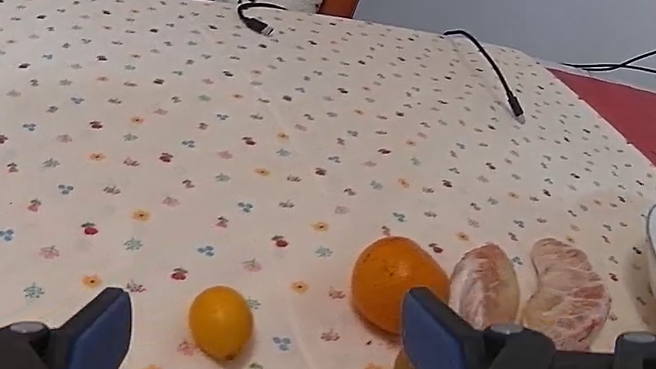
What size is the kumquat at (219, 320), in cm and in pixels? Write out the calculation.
Real size ~ 2.8 cm
Endpoints: (211, 287), (230, 361)
Apparent size = sqrt((230 - 211)**2 + (361 - 287)**2) = 76 px
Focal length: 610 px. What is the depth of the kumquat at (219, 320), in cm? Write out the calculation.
Distance = focal length * real size / apparent size = 610 * 2.8 / 76 = 22.5 cm
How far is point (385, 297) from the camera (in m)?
0.238
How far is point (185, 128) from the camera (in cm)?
35.3
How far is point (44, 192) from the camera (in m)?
0.271
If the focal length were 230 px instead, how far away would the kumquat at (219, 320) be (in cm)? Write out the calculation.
Distance = focal length * real size / apparent size = 230 * 2.8 / 76 = 8.5 cm
